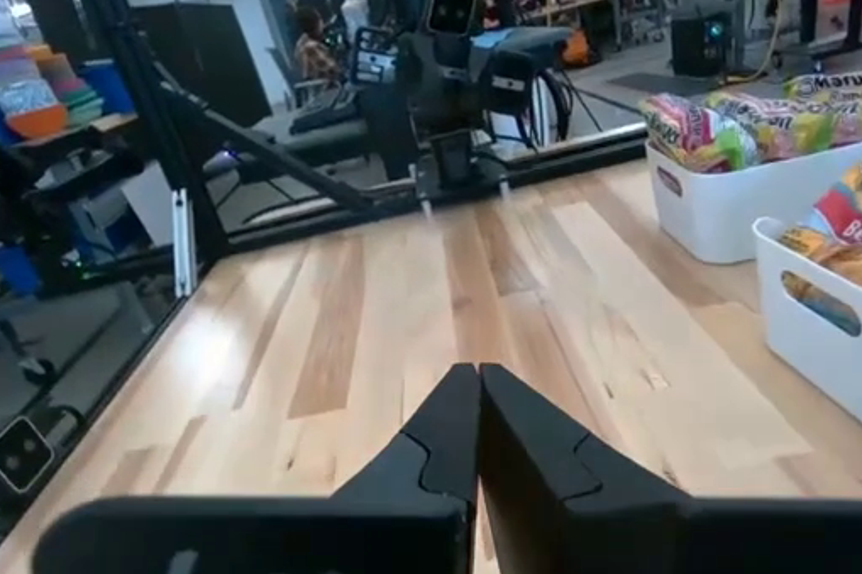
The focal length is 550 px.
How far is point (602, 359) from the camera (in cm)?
37.2
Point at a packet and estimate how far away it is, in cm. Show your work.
Pixel: (707, 141)
Endpoints: (684, 165), (708, 111)
Span in pixels = √((708 - 684)² + (165 - 111)²) = 59 px
True span ≈ 5.0 cm
Distance = focal length · true span / span in pixels = 550 · 5.0 / 59 = 46.6 cm
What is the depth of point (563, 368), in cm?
37.3
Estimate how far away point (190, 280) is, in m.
0.66
